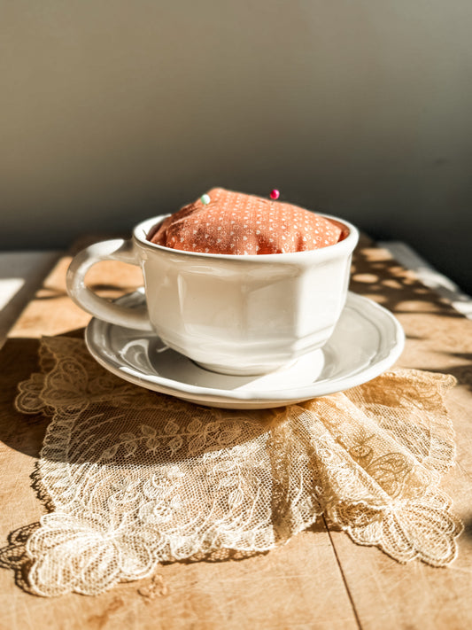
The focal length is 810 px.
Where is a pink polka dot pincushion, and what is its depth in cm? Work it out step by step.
Pixel: (245, 227)
Opposite edges: (151, 230), (343, 229)
Size in the image = sqrt((343 - 151)^2 + (230 - 229)^2) = 192 px
Real size ≈ 8.9 cm
Distance from the camera = focal length * real size / size in the image = 810 * 8.9 / 192 = 37.5 cm
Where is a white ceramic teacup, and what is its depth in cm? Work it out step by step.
Pixel: (227, 298)
Opposite edges: (67, 287), (341, 308)
Size in the image = sqrt((341 - 67)^2 + (308 - 287)^2) = 275 px
Real size ≈ 12.5 cm
Distance from the camera = focal length * real size / size in the image = 810 * 12.5 / 275 = 36.8 cm
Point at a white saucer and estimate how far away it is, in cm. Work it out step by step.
Pixel: (279, 388)
Opposite edges: (101, 364), (398, 353)
Size in the image = sqrt((398 - 101)^2 + (364 - 353)^2) = 297 px
Real size ≈ 14.8 cm
Distance from the camera = focal length * real size / size in the image = 810 * 14.8 / 297 = 40.4 cm
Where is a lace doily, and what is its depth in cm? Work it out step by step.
Pixel: (228, 472)
Opposite edges: (41, 476), (452, 462)
Size in the image = sqrt((452 - 41)^2 + (476 - 462)^2) = 411 px
Real size ≈ 17.6 cm
Distance from the camera = focal length * real size / size in the image = 810 * 17.6 / 411 = 34.7 cm
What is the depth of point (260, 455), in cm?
35.5
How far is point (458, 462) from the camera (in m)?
0.356
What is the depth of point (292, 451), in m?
0.355
